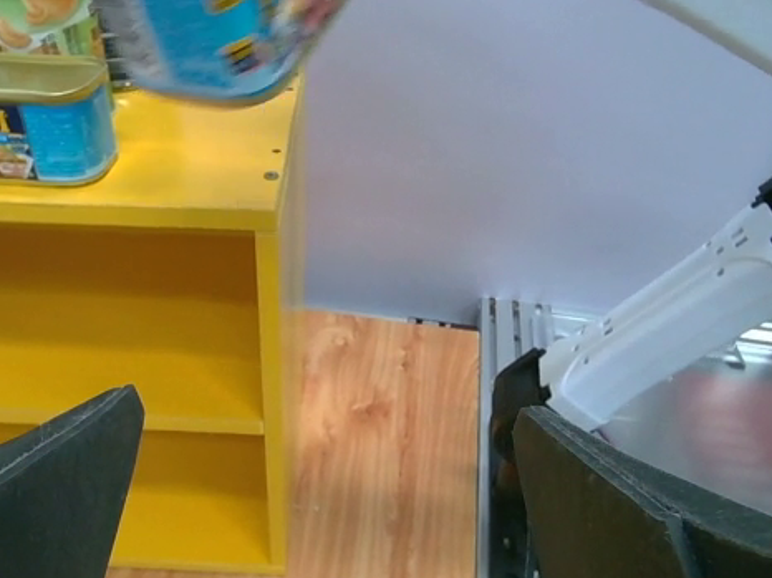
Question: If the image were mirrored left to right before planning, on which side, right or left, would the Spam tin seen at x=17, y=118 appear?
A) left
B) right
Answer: B)

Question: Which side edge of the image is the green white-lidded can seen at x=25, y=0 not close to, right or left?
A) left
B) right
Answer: B)

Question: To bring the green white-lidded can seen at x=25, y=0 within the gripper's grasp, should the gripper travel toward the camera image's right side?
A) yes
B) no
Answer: B)

